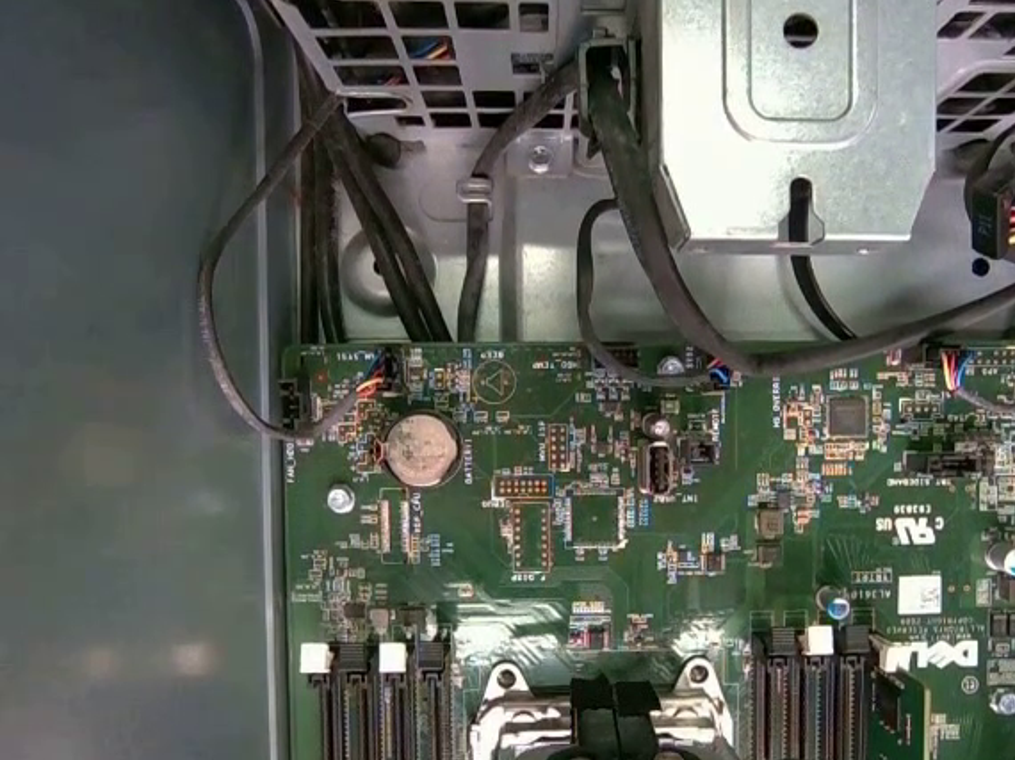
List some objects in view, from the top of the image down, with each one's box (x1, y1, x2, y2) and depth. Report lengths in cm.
- black cable: [458, 62, 579, 342], 16.5 cm
- black cable: [297, 94, 321, 344], 21.1 cm
- black cable: [329, 112, 452, 342], 20.1 cm
- black cable: [789, 180, 857, 340], 20.6 cm
- black cable: [575, 199, 709, 388], 19.8 cm
- silver coin cell battery: [385, 413, 461, 488], 19.4 cm
- cylindrical capacitor: [816, 586, 851, 621], 20.0 cm

